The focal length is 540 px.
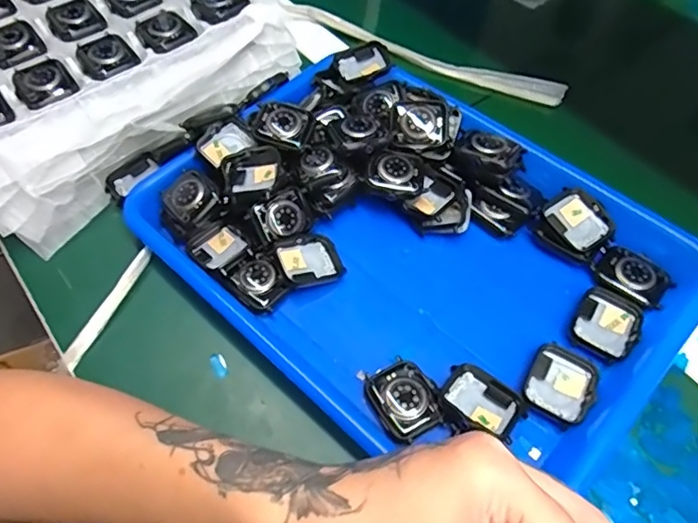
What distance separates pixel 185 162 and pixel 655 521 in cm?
36.7

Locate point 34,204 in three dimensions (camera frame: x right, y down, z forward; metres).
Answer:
(-0.216, -0.039, 0.363)

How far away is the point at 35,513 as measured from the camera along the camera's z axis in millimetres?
257

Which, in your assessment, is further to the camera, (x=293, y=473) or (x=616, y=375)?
(x=616, y=375)

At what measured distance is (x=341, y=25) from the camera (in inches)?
20.59

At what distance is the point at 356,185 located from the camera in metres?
0.39

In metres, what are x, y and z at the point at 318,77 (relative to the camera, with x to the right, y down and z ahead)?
(-0.026, -0.150, 0.447)

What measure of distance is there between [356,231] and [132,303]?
0.534ft

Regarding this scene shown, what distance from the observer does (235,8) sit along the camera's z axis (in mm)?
417

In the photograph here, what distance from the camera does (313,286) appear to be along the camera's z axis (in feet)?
1.19

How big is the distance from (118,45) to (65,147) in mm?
97

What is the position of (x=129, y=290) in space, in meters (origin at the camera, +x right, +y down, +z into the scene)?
(-0.148, 0.019, 0.359)

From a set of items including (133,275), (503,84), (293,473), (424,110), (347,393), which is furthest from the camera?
(503,84)

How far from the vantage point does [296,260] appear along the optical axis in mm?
370

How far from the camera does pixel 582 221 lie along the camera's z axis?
38.6cm

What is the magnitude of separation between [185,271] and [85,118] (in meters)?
0.13

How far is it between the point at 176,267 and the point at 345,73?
214 mm

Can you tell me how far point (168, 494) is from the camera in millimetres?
231

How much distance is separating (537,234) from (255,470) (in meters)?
0.26

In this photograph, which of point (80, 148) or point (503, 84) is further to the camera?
point (503, 84)

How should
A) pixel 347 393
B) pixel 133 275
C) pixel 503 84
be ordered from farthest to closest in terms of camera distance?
pixel 503 84, pixel 133 275, pixel 347 393

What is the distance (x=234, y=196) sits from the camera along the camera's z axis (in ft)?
1.17

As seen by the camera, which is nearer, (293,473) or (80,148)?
(293,473)
